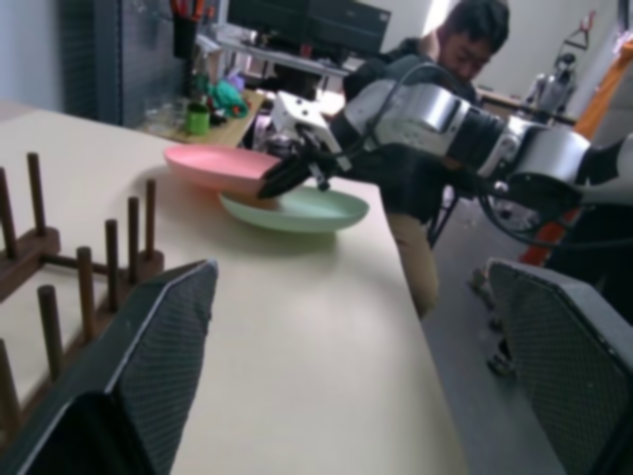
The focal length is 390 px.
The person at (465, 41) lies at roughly 98 cm from the camera.
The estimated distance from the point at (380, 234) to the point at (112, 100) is 94 cm.
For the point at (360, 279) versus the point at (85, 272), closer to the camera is the point at (85, 272).
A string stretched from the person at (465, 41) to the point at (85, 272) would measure 104 cm.
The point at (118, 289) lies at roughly 30 cm from the camera.
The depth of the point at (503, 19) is 96 cm.
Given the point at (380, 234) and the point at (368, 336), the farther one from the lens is the point at (380, 234).
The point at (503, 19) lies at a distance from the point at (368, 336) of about 97 cm.
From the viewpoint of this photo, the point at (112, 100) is 109 cm away.
